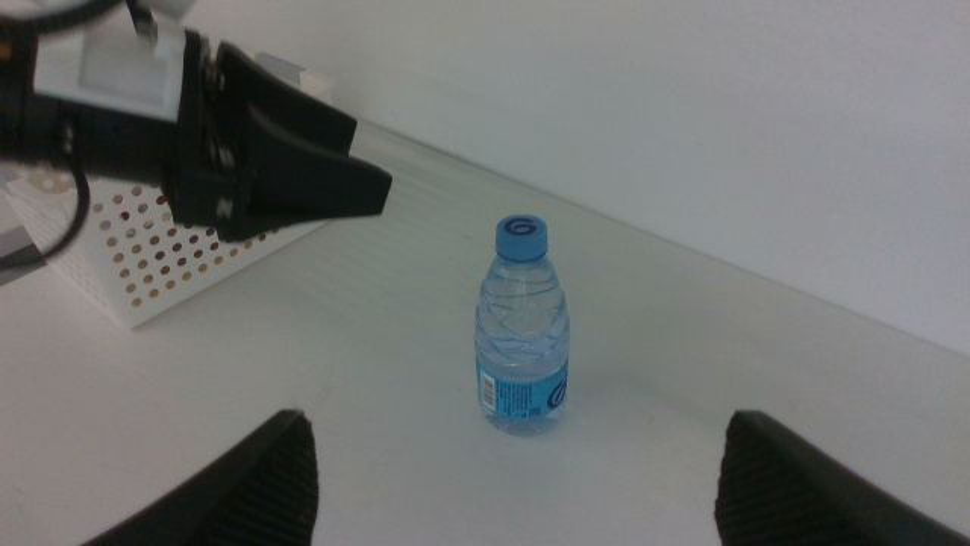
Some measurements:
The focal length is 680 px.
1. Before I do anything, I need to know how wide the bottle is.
~6.2 centimeters
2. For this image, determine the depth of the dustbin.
~56.0 centimeters
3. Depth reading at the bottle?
~43.7 centimeters
